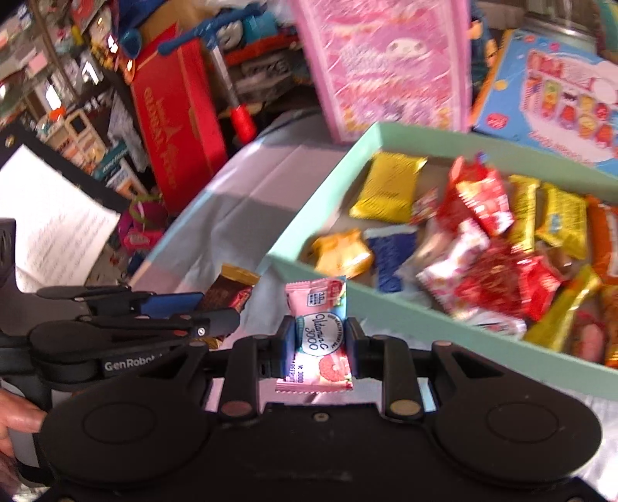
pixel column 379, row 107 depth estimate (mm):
372
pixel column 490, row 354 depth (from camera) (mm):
179
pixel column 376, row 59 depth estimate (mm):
315
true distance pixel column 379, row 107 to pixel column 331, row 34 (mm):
128
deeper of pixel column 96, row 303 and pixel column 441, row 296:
pixel column 441, row 296
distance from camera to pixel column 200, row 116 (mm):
639
